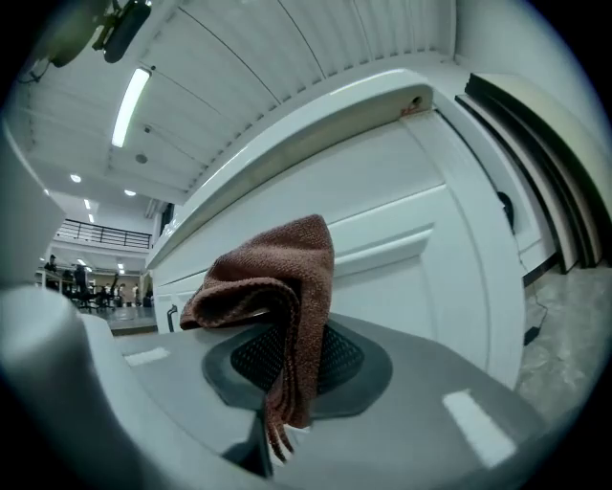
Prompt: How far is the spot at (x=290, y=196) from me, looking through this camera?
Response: 17.3 centimeters

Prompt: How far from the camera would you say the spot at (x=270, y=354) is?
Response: 7.3 centimeters

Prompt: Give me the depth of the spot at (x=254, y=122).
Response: 184.3 centimeters

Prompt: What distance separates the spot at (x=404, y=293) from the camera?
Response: 10.8 centimeters

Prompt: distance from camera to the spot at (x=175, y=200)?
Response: 254.1 centimeters

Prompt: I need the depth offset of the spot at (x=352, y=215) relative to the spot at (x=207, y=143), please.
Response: -176.6 centimeters

